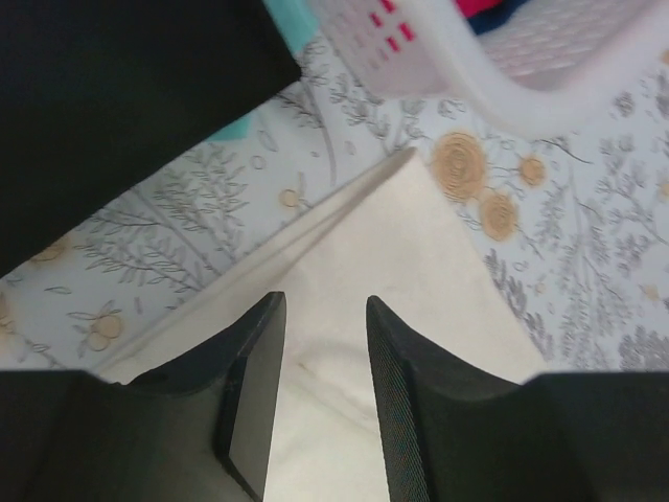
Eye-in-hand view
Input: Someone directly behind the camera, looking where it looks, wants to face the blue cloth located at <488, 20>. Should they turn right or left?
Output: Right.
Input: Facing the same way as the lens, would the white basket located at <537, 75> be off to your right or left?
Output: Right.
